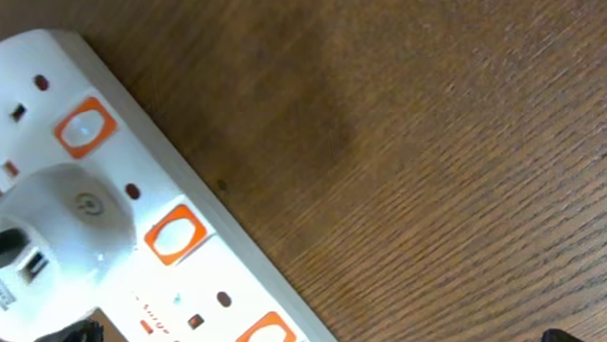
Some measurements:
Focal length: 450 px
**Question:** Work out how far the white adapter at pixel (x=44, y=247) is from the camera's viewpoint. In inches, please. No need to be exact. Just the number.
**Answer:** 6

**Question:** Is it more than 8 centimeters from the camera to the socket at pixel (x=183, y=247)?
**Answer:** Yes.

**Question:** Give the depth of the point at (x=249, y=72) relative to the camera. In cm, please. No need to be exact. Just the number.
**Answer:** 19

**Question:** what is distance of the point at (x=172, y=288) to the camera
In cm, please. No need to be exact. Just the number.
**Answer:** 19

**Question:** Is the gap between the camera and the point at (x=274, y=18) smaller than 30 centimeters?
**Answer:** Yes.

